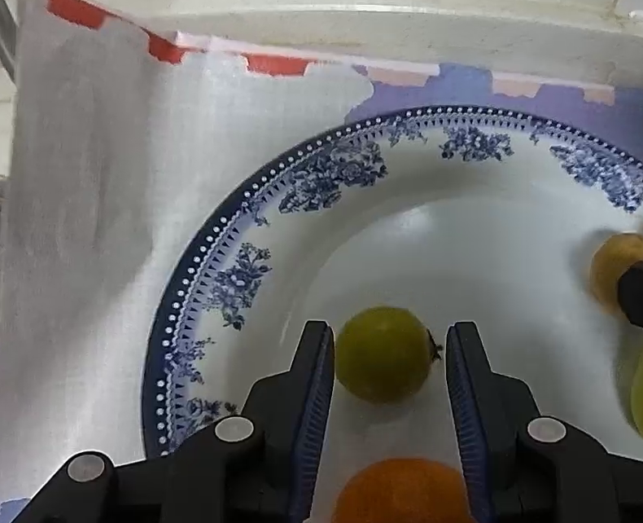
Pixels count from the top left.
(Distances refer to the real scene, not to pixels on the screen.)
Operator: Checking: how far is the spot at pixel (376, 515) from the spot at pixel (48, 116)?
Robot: I'd say 0.137 metres.
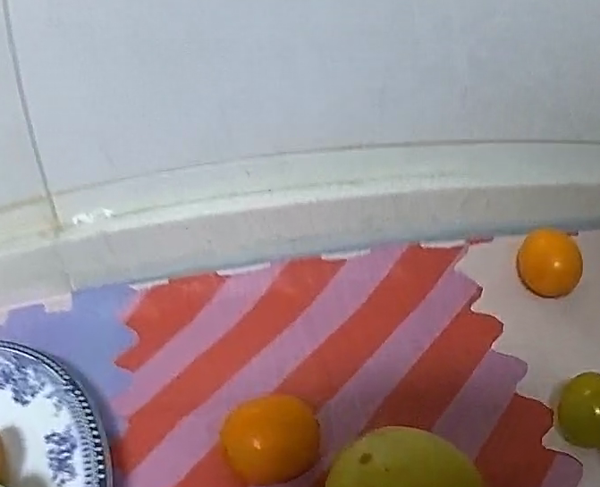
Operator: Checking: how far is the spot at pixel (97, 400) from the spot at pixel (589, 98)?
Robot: I'd say 0.289 metres.
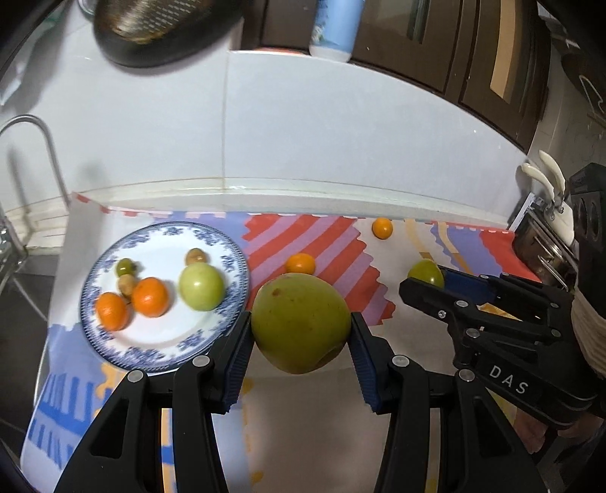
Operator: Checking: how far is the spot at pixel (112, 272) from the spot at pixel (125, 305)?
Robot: I'd say 0.080 metres.
